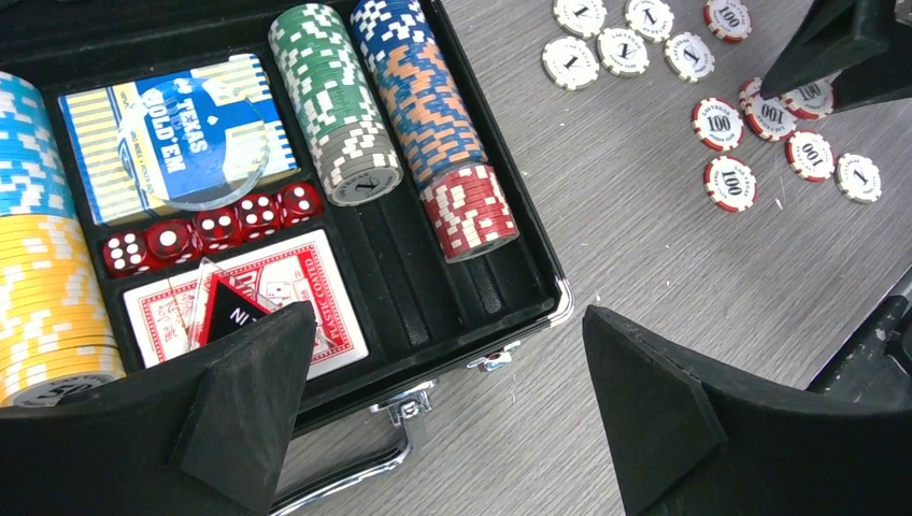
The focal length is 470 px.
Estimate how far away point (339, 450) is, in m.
0.229
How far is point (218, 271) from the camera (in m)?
0.206
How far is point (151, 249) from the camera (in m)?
0.206
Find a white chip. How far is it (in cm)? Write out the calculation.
Position in the image: (568, 58)
Edge pixels: (557, 39), (581, 87)
Size in pixels = sqrt((581 - 557)^2 + (87 - 39)^2) = 54 px
True size ≈ 3.7 cm
Depth = focal length * true size / size in pixels = 470 * 3.7 / 54 = 32.2 cm
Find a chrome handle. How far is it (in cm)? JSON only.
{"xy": [407, 405], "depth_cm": 21.0}
